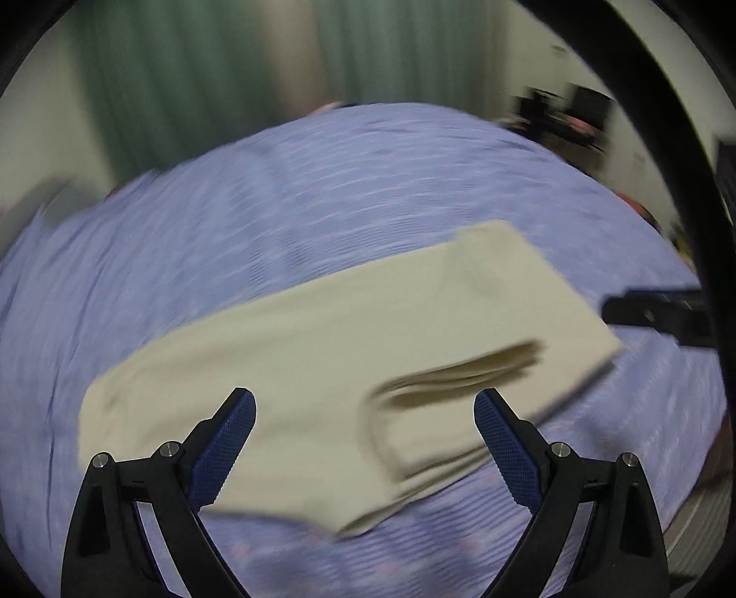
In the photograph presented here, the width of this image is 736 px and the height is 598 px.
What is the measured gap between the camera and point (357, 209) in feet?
1.431

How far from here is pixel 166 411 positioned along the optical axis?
10.07 inches

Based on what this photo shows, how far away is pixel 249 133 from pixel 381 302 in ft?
6.584

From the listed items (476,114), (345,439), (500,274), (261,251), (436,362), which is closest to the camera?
(345,439)

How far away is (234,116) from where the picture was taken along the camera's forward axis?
1468 millimetres

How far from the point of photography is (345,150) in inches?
24.81

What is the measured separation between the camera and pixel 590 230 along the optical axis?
384mm

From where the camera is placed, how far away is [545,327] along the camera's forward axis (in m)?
0.270

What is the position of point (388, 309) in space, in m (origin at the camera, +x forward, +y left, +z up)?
(0.306, -0.025, 0.005)

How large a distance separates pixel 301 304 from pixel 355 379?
0.111 m

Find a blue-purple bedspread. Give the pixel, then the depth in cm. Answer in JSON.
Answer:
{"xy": [322, 184], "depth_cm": 50.7}

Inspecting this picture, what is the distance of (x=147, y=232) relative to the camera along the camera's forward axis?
53.3 centimetres

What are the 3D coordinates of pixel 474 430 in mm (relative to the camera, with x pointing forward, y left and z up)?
(215, -93, -99)

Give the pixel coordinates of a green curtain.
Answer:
[207, 69]

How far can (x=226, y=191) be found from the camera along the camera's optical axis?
57.5 centimetres

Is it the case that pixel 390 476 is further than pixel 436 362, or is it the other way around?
pixel 436 362

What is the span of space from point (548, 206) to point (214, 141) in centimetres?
207.8

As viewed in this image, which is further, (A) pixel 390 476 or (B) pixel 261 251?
(B) pixel 261 251

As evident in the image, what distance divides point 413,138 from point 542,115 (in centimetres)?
185.5
